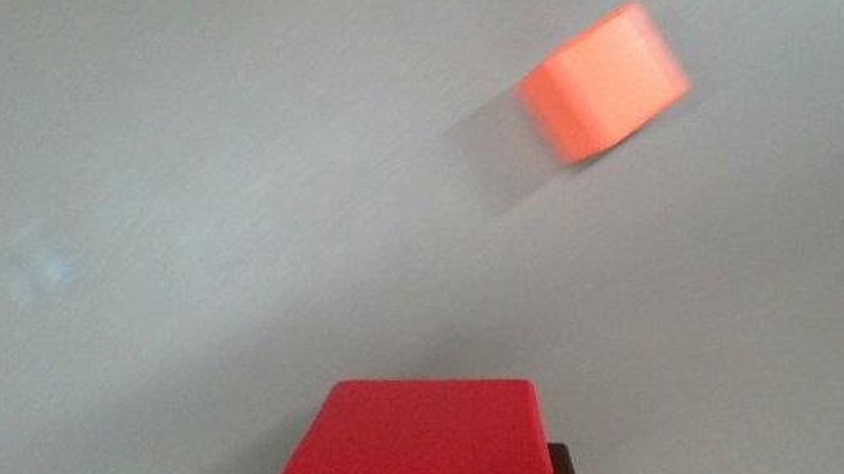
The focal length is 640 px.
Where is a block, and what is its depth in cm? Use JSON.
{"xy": [617, 74], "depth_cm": 29.0}
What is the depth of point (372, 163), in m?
0.302
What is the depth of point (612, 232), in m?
0.331
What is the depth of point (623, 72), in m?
0.291
